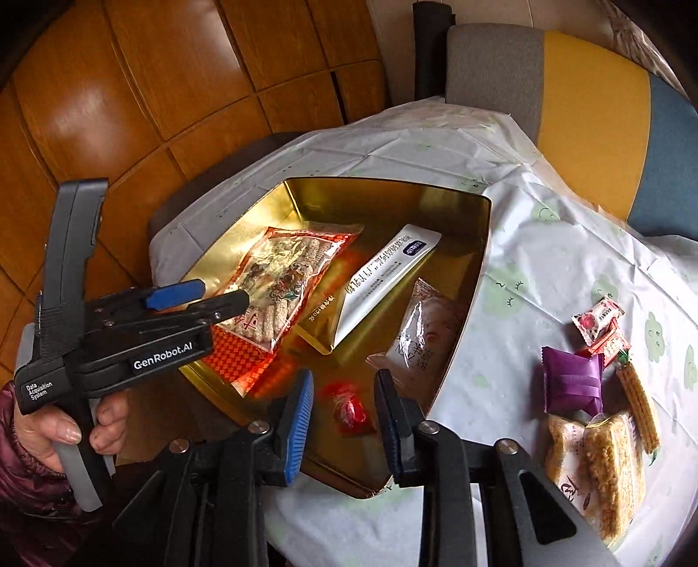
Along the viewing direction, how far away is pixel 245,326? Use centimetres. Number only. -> 24.6
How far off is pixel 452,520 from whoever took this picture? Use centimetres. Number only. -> 4.0
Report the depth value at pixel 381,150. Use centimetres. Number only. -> 44.3
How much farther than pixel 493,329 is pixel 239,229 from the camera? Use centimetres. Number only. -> 11.2
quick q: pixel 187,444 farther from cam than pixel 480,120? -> nope
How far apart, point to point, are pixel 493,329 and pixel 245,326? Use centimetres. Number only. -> 22.5
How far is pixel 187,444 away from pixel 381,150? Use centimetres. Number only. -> 51.9
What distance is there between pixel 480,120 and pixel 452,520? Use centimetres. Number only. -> 77.9
